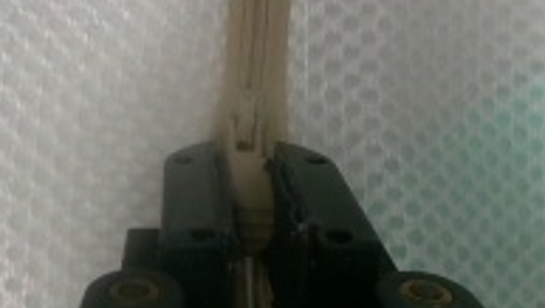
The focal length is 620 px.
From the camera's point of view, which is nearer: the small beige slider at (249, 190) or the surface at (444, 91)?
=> small beige slider at (249, 190)
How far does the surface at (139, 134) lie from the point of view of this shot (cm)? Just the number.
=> 11.5
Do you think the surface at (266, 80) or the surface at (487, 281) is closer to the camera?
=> surface at (266, 80)
